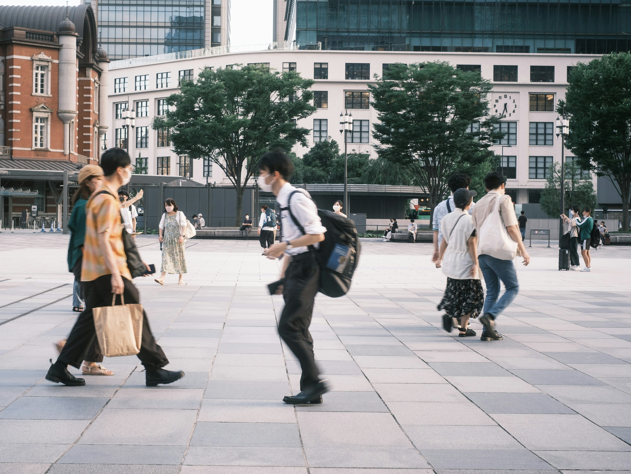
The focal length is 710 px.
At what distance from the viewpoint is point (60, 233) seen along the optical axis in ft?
130

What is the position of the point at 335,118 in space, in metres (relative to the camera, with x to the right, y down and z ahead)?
(2.11, -12.33, 74.32)

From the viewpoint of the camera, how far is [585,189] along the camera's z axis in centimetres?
6213

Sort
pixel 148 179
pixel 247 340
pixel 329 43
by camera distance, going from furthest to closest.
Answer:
pixel 329 43 → pixel 148 179 → pixel 247 340

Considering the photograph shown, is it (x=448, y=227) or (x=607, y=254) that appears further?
(x=607, y=254)

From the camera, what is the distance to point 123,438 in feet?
12.8

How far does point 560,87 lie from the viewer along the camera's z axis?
7376 cm

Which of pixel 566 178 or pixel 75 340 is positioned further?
pixel 566 178

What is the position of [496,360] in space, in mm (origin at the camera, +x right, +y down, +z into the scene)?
(1617, 1103, 6429)

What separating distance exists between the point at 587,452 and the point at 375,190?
178 feet

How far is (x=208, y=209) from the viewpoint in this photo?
125 ft

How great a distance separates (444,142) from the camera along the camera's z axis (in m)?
37.2

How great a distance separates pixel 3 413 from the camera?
14.3 feet

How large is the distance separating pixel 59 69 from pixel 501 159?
4197 centimetres

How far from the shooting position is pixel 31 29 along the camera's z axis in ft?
164

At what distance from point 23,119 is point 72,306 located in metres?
44.9

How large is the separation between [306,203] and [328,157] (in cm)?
6436

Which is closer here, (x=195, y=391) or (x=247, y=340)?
(x=195, y=391)

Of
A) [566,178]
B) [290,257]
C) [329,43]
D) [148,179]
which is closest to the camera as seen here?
[290,257]

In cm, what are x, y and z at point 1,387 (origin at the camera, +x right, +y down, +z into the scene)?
(-225, 107, 504)

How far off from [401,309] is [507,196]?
3081 millimetres

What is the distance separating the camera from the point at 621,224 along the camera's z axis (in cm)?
5244

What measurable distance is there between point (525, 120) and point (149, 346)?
7347cm
